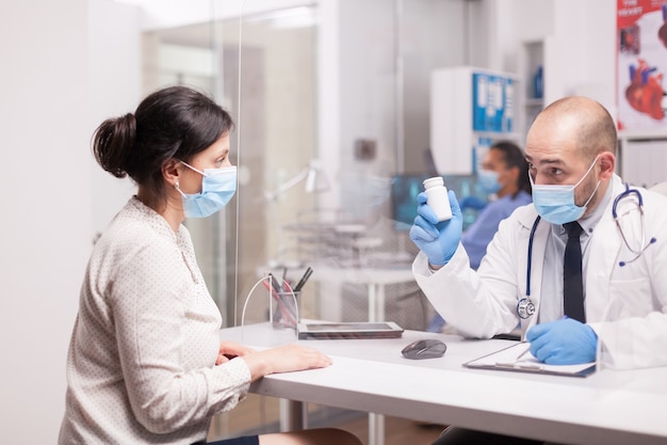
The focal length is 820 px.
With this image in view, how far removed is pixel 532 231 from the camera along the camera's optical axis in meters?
1.93

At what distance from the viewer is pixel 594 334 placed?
1551 millimetres

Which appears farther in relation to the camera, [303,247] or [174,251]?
[303,247]

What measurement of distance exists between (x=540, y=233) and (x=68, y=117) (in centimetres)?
161

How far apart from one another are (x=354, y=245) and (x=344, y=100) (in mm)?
1223

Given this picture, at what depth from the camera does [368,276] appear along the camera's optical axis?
3.97 meters

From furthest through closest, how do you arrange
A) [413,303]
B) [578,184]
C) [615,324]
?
[413,303]
[578,184]
[615,324]

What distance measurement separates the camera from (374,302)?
12.5 feet

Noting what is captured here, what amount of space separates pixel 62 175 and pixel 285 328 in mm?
1039

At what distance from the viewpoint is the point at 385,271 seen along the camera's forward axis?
13.0 feet

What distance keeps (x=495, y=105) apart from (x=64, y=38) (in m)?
3.39

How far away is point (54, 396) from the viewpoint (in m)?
2.69

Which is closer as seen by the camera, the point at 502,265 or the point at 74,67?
the point at 502,265

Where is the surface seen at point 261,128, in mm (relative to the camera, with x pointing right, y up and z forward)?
(-377, 491, 4316)

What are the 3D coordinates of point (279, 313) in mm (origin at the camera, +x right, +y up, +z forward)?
(-142, -239, 2176)

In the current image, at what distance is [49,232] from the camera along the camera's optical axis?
2689 millimetres

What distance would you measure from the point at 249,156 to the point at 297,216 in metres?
0.41

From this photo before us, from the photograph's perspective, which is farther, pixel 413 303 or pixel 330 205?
pixel 330 205

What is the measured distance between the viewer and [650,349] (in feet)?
5.06

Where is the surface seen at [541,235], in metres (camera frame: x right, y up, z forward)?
(0.48, -0.03, 1.91)

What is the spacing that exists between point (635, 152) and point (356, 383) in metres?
0.95

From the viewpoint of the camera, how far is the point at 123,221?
1564mm

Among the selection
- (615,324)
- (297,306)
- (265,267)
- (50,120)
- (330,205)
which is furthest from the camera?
(330,205)
